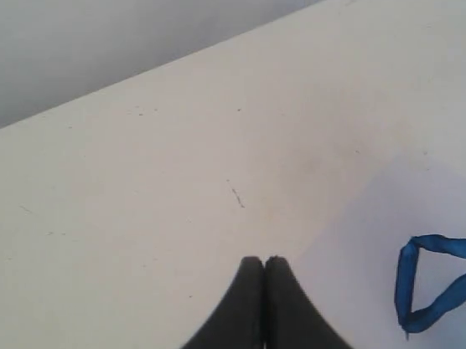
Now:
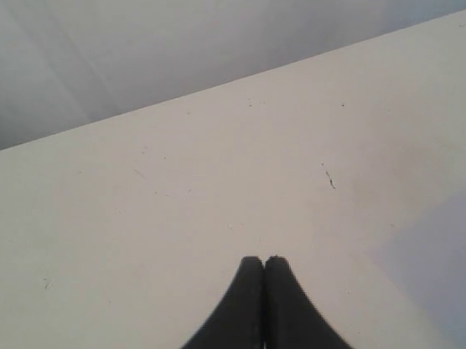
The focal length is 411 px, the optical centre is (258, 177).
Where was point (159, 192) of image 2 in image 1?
[55, 233]
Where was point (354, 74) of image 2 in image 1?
[245, 72]
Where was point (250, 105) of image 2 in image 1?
[141, 113]
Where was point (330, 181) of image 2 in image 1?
[238, 199]
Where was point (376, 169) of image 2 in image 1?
[279, 181]
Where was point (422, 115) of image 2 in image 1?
[314, 117]
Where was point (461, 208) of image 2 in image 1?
[357, 215]
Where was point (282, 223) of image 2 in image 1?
[197, 253]
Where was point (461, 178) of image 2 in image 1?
[354, 184]
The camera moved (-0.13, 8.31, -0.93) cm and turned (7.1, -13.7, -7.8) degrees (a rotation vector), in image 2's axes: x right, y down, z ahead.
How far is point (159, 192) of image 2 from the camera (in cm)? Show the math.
Match in image 1: (55, 233)
Lens distortion: small
With the camera's turn undone = (55, 233) rotated by (-7.1, 13.7, 7.8) degrees = (155, 259)
Shift in y = 259 - 192 = 67 px
Pixels from centre = 259 - 177 = 82 px
Depth = (focal length × move down - pixels from centre × move ahead) / shift = (411 × 8.31 - 82 × (-0.93)) / 67 = (3415.41 - (-76.26)) / 67 = 3491.67 / 67 = 52.1 cm
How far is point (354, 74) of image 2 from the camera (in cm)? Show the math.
Match in image 1: (245, 72)
Lens distortion: small
With the camera's turn undone = (245, 72) rotated by (-7.1, 13.7, 7.8) degrees = (355, 129)
Shift in y = 129 - 74 = 55 px
Pixels from centre = 129 - 177 = -48 px
Depth = (focal length × move down - pixels from centre × move ahead) / shift = (411 × 8.31 - (-48) × (-0.93)) / 55 = (3415.41 - 44.64) / 55 = 3370.77 / 55 = 61.3 cm
